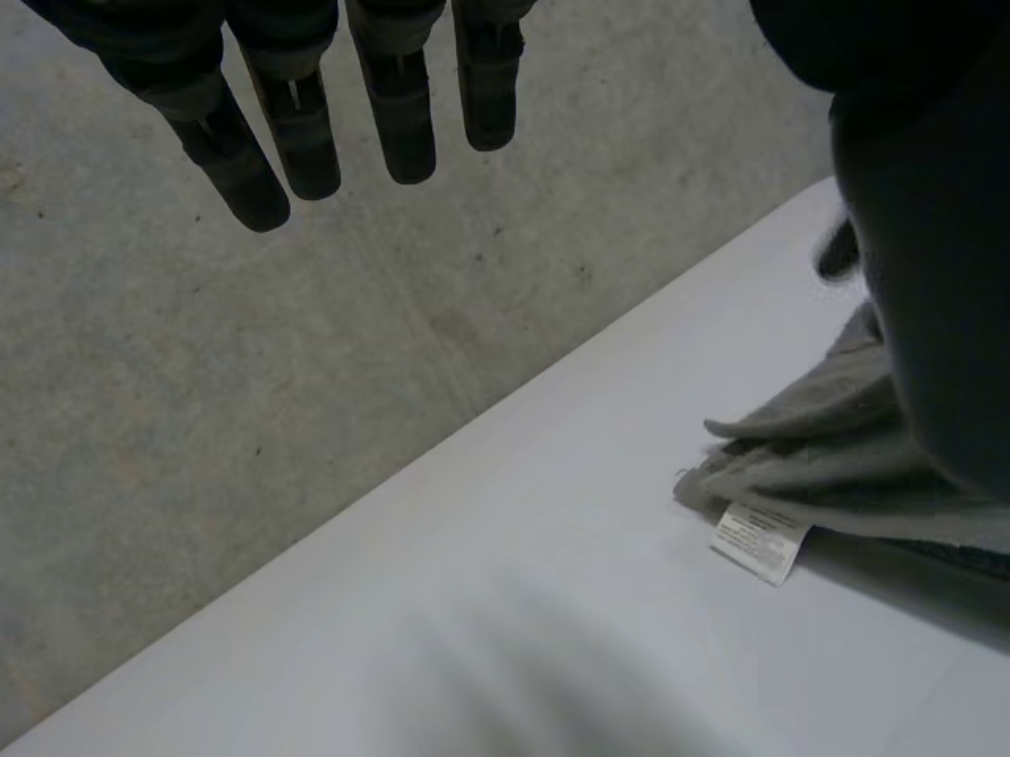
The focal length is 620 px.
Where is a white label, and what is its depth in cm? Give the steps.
Pixel: (759, 536)
Edge pixels: (720, 522), (795, 556)
Size in the image = √((795 - 720)² + (556 - 522)²) = 82 px
True size ≈ 3.8 cm
Depth = focal length · true size / size in the image = 620 · 3.8 / 82 = 28.7 cm
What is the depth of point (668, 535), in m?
0.32
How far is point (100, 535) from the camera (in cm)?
55.9
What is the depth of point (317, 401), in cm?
63.5
